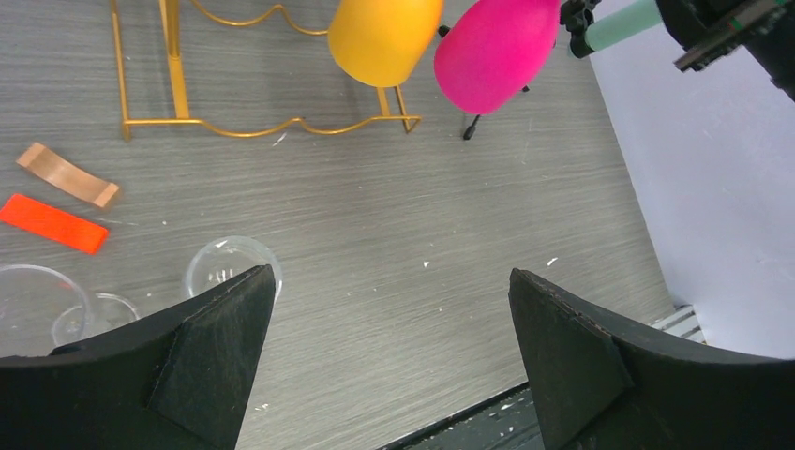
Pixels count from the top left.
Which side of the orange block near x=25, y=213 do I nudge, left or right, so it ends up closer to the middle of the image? left
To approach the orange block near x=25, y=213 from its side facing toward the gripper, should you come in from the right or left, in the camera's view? right
